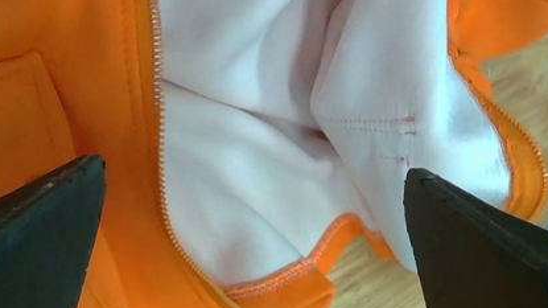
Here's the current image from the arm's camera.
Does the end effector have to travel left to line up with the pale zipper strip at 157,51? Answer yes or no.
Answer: yes
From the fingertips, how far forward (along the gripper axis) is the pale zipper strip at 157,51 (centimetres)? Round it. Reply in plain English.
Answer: Looking down the gripper's axis, the fingertips are behind the pale zipper strip at 157,51 by 5cm.
